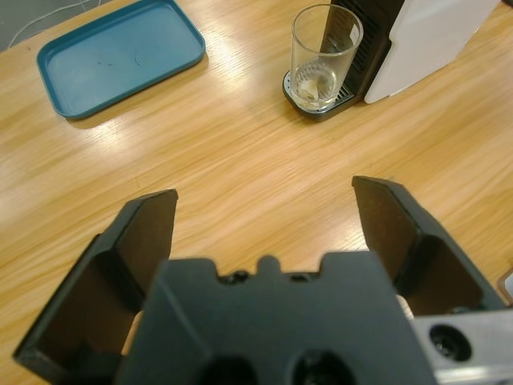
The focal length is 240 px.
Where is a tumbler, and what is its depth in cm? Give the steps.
Pixel: (325, 56)
Opposite edges: (291, 54), (353, 57)
Size in pixels = √((353 - 291)² + (57 - 54)²) = 62 px
Physical size ≈ 6.6 cm
Depth = focal length · physical size / size in pixels = 240 · 6.6 / 62 = 25.5 cm
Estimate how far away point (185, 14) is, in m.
0.379
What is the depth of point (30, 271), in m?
0.277
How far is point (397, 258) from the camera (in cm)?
8.4
